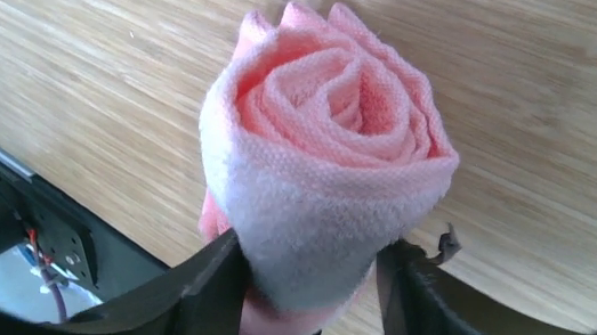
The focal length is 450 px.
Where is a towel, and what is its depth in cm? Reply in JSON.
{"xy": [329, 153], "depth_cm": 10.8}
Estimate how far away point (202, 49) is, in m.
0.18
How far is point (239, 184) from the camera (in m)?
0.11
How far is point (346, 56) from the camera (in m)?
0.12
